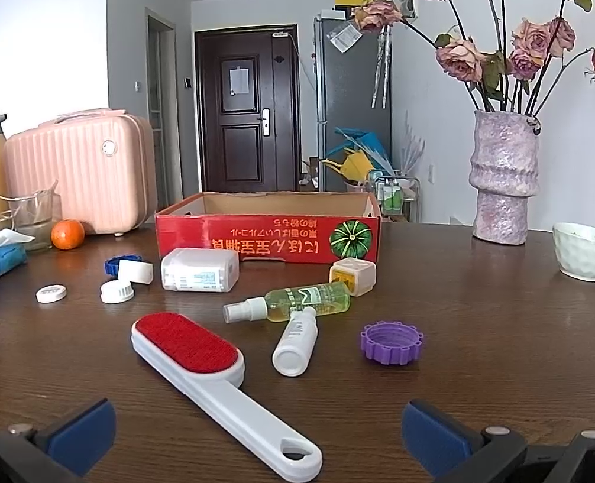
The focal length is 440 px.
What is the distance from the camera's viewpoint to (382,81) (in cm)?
308.1

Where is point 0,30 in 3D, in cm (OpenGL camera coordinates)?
(-221.6, 174.6, -256.0)

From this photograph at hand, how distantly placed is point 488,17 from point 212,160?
4132mm

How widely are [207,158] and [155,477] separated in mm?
4979

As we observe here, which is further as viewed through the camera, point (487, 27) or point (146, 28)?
point (146, 28)

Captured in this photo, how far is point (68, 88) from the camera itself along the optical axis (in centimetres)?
269.7

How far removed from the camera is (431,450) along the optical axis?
0.11 meters

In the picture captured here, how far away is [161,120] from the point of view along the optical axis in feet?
13.31

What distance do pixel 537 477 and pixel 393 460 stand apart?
0.19 meters

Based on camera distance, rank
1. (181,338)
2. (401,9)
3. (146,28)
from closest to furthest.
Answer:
(181,338) → (401,9) → (146,28)

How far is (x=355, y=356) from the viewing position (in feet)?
1.20

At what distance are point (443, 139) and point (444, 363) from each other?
166.4 centimetres

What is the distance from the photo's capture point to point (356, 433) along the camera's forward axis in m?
0.27

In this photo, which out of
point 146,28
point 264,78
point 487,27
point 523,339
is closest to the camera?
point 523,339

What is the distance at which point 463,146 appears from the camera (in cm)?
157.3

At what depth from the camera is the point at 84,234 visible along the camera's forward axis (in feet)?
2.43

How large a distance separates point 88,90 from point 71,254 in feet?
8.29

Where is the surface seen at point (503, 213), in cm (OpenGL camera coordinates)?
(36.7, 5.8, -72.8)

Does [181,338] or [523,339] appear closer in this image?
[181,338]

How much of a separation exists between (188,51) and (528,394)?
16.212 ft

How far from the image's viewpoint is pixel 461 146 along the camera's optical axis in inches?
62.62

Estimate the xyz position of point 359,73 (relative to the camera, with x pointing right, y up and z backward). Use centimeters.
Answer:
(46.8, 124.9, -308.1)

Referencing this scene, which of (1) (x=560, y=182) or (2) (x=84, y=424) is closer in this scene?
(2) (x=84, y=424)
